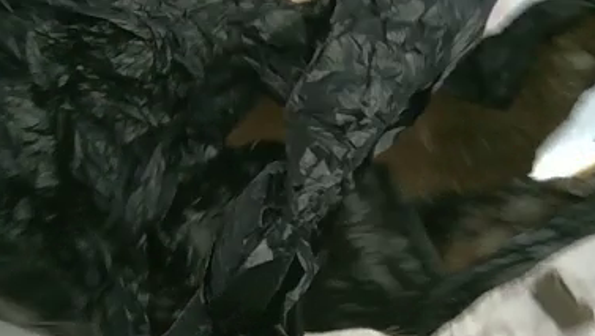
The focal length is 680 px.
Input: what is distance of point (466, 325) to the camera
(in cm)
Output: Roughly 60.2 cm.
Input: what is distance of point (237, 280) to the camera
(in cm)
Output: Roughly 11.3 cm.
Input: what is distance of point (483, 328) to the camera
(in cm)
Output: Roughly 61.3 cm.
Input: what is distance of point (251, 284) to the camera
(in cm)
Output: Roughly 11.3 cm.
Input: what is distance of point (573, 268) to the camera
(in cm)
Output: Roughly 74.0 cm.
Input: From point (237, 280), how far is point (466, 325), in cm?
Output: I'd say 52.8 cm.
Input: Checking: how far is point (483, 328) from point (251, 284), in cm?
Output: Looks like 54.3 cm.
